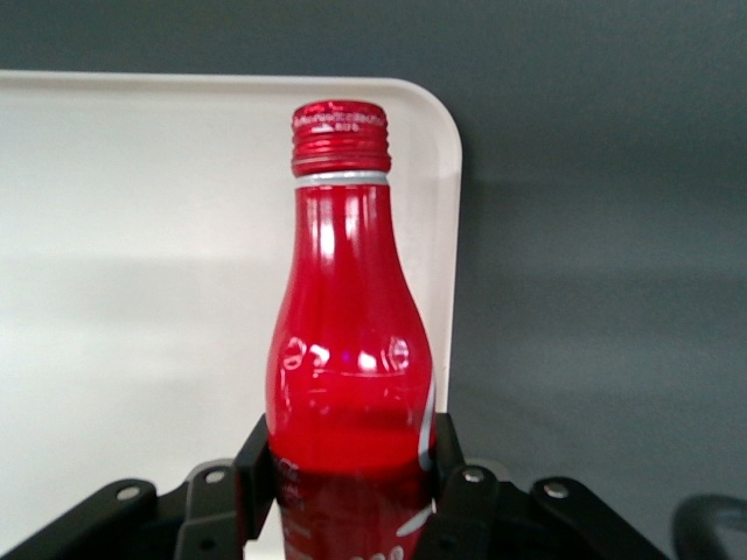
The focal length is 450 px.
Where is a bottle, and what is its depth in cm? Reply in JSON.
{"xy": [351, 390], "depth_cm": 11.4}
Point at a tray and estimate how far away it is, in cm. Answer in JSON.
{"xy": [146, 186], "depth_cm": 22.5}
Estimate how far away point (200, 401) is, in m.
0.236
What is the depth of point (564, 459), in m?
0.230
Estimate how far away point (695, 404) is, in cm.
22.3
